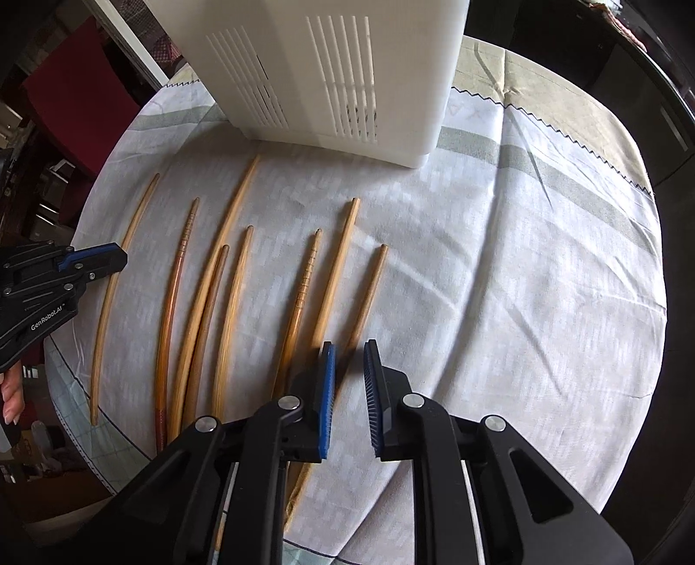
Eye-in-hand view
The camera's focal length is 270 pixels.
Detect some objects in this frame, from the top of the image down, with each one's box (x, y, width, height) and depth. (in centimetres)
1. wooden chopstick: [154, 198, 46, 256], 13.9 cm
2. wooden chopstick: [310, 198, 50, 163], 13.1 cm
3. wooden chopstick: [211, 226, 43, 195], 13.2 cm
4. wooden chopstick: [271, 229, 51, 170], 13.0 cm
5. wooden chopstick: [335, 244, 53, 151], 12.9 cm
6. wooden chopstick: [182, 245, 47, 182], 13.0 cm

